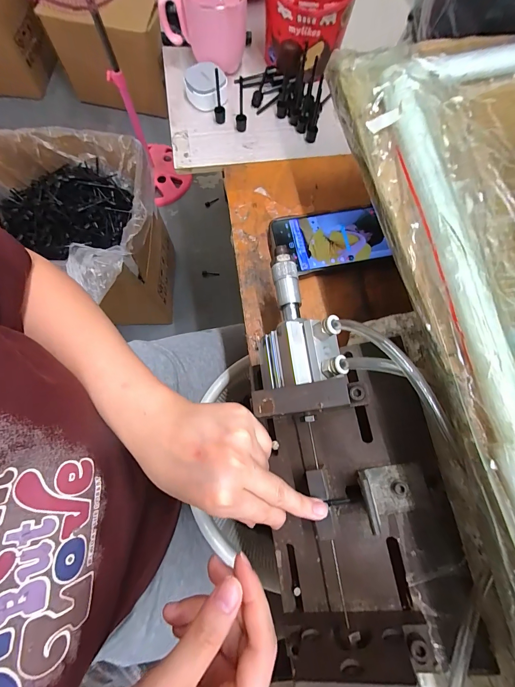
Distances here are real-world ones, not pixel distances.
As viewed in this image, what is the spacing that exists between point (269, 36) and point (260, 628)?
2.127ft

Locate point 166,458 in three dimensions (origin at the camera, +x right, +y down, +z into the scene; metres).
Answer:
(-0.059, 0.074, 0.198)

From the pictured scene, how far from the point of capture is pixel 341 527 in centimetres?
25.6

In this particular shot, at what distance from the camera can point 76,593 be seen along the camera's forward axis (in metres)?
0.18

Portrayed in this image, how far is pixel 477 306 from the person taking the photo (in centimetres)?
18.8

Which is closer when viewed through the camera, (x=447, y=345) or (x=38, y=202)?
(x=447, y=345)

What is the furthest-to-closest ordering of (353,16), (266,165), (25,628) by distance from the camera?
(353,16) > (266,165) > (25,628)

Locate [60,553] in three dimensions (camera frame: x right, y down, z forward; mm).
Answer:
(-112, 119, 173)

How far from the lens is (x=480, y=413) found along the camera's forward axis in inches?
7.15

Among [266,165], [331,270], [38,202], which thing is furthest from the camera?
[38,202]

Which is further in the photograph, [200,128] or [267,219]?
[200,128]

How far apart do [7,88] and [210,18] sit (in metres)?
1.58

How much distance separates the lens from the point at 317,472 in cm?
24.5

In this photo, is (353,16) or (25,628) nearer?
(25,628)

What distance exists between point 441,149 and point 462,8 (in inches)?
8.48

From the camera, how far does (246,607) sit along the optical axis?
178mm

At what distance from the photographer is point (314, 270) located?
13.89 inches

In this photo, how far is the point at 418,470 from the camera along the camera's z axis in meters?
0.24

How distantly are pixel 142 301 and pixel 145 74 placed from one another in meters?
0.95

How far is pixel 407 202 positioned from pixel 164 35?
0.48 meters

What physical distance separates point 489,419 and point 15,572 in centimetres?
26.9

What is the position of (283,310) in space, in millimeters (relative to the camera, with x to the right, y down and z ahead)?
(24, -30, 278)

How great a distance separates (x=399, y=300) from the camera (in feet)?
1.15
